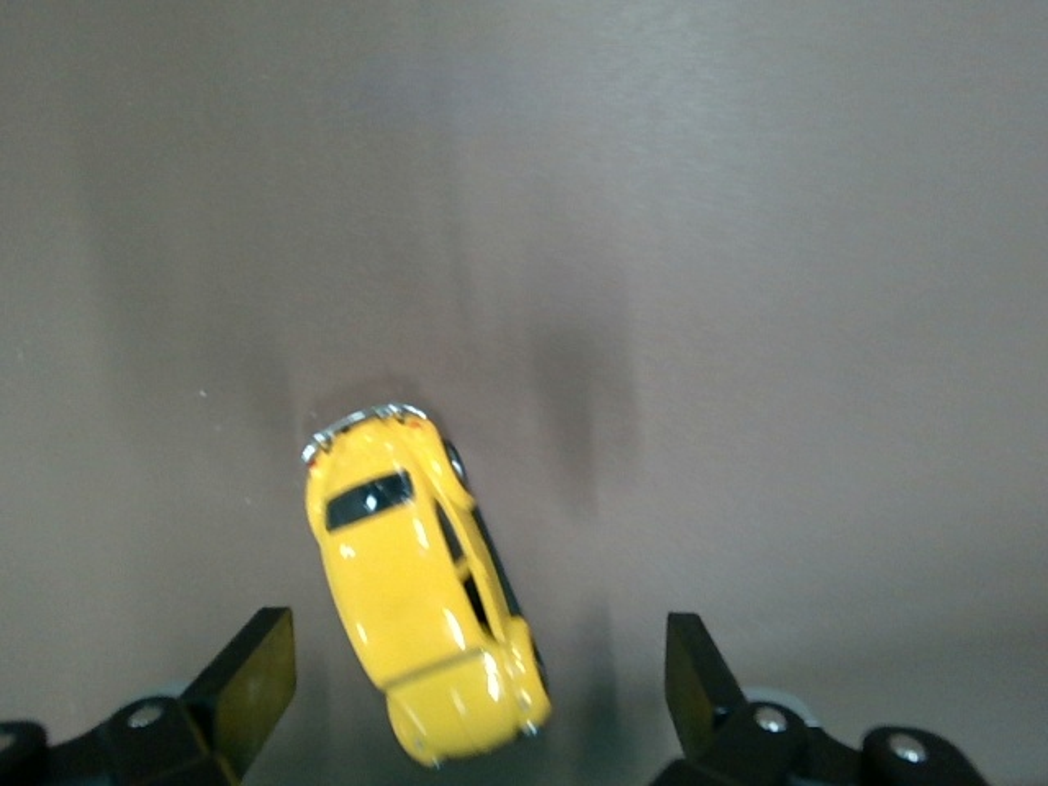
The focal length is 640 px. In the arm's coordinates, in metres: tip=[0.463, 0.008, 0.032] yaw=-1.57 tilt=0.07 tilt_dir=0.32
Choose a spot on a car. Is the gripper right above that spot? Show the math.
Car: pixel (438, 631)
Where the gripper would land: (491, 596)
Offset right in the image ≈ -0.014 m
Offset up in the image ≈ -0.006 m
Image right, in the arm's axes = (cos(yaw), sin(yaw)) = (cos(-1.57), sin(-1.57)) = (0.001, -1.000)
Image up, in the arm's axes = (-sin(yaw), cos(yaw)) = (1.000, 0.001)
Move = offset right × image right + offset up × image up = -0.014 × (0.001, -1.000) + (-0.006) × (1.000, 0.001) = (-0.006, 0.014) m
Goal = tip + move = (0.463, 0.008) + (-0.006, 0.014) = (0.457, 0.022) m
Length of the move = √((-0.006)² + 0.014²) = 0.015 m
Lined up (within 0.02 m)? 0.015 < 0.02, so yes
